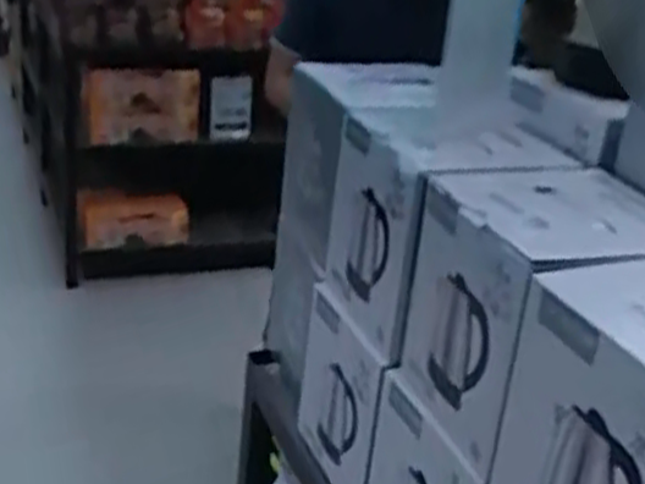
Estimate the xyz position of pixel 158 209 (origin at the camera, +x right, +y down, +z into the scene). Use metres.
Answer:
(-0.503, -0.099, 2.842)

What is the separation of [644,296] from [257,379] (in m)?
0.727

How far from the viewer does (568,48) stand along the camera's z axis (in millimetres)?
991

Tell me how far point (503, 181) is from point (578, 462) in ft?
0.943

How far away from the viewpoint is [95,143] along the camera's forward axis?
8.603ft

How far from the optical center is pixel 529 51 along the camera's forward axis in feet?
3.358

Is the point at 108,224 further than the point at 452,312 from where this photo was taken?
Yes

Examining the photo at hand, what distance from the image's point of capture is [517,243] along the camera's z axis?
28.01 inches

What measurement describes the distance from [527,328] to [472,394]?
0.121 metres

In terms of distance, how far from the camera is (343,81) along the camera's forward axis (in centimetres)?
105.1

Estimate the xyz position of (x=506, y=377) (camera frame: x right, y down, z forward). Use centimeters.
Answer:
(14.2, 10.4, 71.8)

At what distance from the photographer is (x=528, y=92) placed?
1056 millimetres

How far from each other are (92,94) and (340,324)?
1.781m

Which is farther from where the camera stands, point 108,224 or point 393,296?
point 108,224

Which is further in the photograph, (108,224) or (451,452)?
(108,224)

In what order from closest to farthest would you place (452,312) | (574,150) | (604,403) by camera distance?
(604,403)
(452,312)
(574,150)

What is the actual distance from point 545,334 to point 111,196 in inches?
90.29

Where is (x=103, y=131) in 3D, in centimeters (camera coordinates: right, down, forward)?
(-59.7, -30.1, 252.8)

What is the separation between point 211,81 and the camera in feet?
9.172

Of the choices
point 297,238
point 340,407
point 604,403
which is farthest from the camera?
point 297,238

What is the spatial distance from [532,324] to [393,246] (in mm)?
237

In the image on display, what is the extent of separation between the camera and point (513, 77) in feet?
3.380

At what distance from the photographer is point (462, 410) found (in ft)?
2.591
